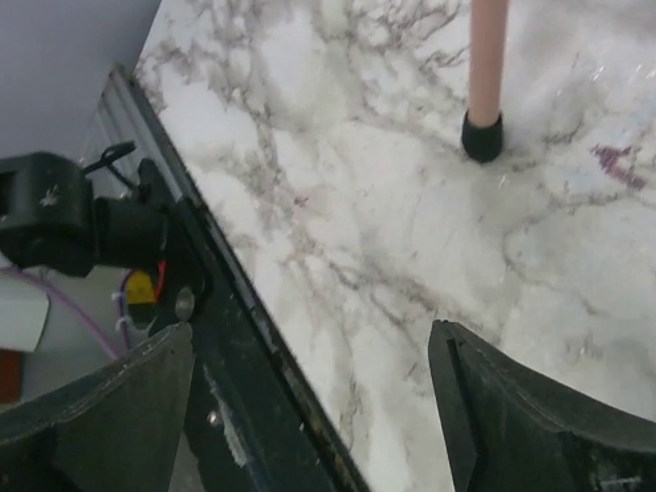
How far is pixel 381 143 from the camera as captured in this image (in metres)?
0.31

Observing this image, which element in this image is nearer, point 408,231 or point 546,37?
point 546,37

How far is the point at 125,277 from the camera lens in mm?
548

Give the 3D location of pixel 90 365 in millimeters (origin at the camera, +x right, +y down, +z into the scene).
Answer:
(-277, 140, 602)

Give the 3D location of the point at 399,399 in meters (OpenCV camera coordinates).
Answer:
(0.039, 0.084, 0.279)

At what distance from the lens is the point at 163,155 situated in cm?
53.3

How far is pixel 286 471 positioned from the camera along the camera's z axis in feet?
1.11

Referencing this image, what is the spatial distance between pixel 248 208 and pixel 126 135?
28.4cm

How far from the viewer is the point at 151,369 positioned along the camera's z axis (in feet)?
0.37

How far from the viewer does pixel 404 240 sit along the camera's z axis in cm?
29.1

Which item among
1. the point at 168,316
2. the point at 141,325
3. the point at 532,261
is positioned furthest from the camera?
the point at 141,325

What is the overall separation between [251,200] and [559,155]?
0.24m

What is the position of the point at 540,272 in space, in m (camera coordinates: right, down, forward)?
(0.096, 0.012, 0.232)

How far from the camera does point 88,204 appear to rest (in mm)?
428

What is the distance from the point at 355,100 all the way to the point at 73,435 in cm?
28.9

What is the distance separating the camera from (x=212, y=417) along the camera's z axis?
15.96 inches

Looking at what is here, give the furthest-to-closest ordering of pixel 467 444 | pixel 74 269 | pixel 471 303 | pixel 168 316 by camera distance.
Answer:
pixel 168 316
pixel 74 269
pixel 471 303
pixel 467 444

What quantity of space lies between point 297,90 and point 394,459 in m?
0.26

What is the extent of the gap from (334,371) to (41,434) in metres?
0.25

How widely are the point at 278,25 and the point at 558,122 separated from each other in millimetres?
251

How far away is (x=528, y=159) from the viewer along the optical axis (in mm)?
244

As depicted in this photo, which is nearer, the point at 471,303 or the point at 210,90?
the point at 471,303

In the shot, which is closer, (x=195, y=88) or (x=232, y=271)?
(x=232, y=271)
